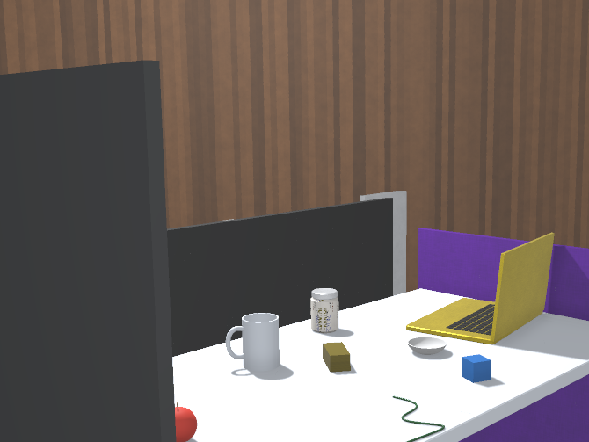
how about point 332,377, is it farther than 2.4 m from the camera
[1] No [2] Yes
[1]
Give me the range from the camera to point 261,318.
[1] 1.7 m [2] 1.0 m
[1]
Work out how far the laptop at 511,301 is from the mug at 258,342.
[1] 0.3 m [2] 0.6 m
[2]
Distance of the block at 336,357 from the lens?
[1] 2.3 m [2] 3.4 m [3] 5.1 m [4] 1.6 m
[4]
What's the straight distance from the block at 336,357 over to point 455,283?
[1] 1.2 m [2] 0.7 m [3] 0.5 m [4] 0.3 m
[2]
How far back from the lens is the bowl at 426,345?
[1] 1.2 m [2] 2.4 m [3] 1.7 m
[3]
camera to point 468,361 distance pls
[1] 1.5 m [2] 1.0 m
[1]
